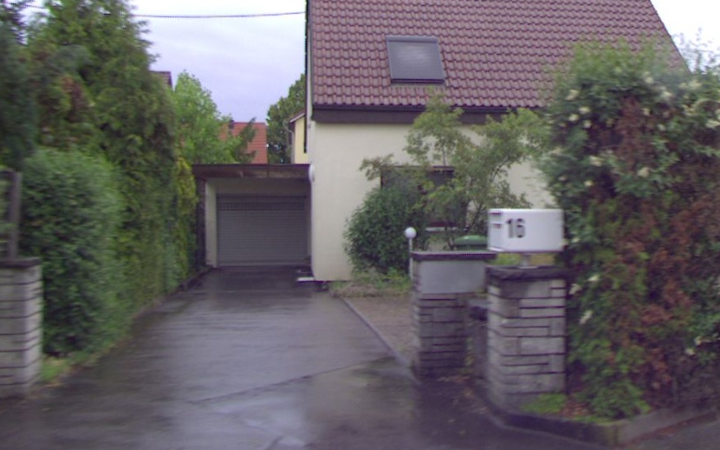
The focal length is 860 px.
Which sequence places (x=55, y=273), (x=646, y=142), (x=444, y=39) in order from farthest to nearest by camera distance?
1. (x=444, y=39)
2. (x=55, y=273)
3. (x=646, y=142)

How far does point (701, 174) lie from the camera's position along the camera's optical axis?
517cm

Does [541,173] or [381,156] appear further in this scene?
[381,156]

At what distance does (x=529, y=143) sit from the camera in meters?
5.75

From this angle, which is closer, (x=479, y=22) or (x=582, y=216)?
(x=582, y=216)

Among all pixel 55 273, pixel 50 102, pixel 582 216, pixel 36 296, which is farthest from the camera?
pixel 50 102

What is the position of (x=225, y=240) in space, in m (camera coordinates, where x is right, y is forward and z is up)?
(-3.69, 24.54, -0.39)

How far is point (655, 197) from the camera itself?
16.8 ft

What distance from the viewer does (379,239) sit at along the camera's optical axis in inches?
656

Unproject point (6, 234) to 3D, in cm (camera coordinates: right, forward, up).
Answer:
(-316, 807, -7)

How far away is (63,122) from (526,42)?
12462 millimetres

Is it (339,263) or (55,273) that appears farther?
(339,263)

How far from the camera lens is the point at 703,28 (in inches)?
209

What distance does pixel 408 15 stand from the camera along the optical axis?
20745 mm

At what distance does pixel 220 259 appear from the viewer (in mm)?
24509

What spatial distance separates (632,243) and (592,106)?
2.83 feet

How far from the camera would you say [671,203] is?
212 inches

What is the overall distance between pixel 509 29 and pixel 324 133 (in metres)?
5.61

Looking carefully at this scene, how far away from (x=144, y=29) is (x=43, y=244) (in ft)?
20.8

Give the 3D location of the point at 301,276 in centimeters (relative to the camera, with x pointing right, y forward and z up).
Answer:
(-132, 2075, -115)

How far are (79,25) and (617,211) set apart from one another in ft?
35.0

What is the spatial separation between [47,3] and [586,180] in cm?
1099

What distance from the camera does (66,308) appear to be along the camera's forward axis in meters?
8.76
